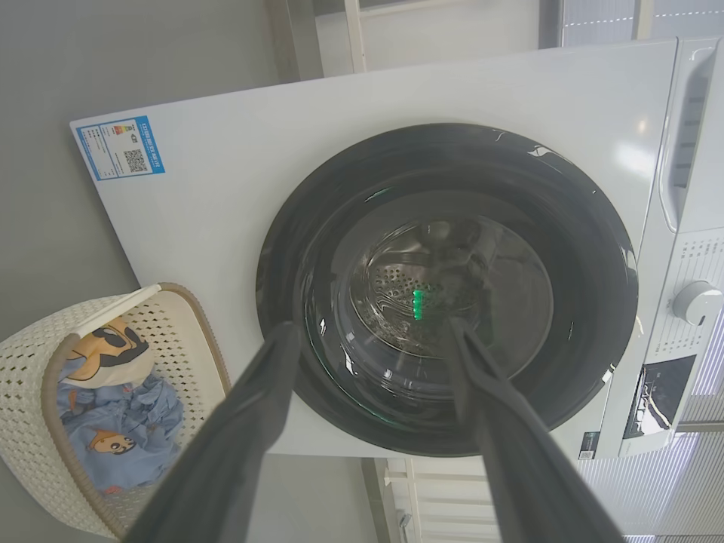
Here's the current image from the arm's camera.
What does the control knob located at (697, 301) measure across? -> Width-wise, the control knob located at (697, 301) comes in at 58 millimetres.
